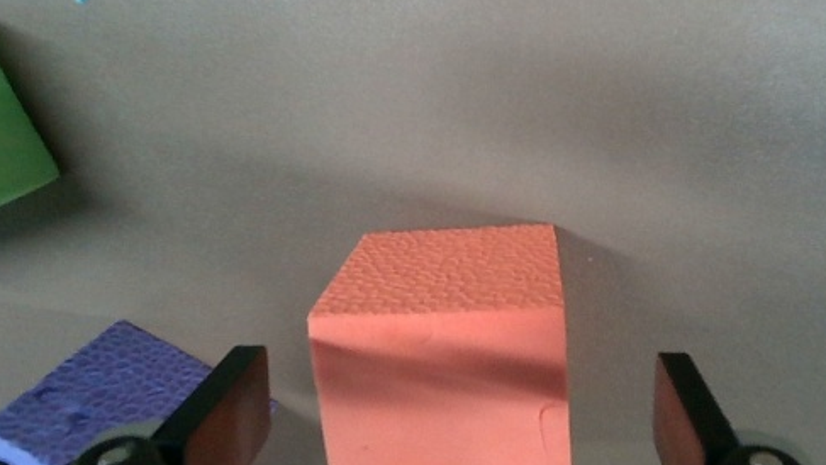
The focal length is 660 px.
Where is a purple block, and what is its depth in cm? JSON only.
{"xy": [83, 394], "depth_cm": 18.3}
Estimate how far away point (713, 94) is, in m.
0.195
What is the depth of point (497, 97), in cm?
19.8
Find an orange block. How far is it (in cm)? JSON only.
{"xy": [440, 394], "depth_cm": 14.7}
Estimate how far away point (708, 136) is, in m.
0.198
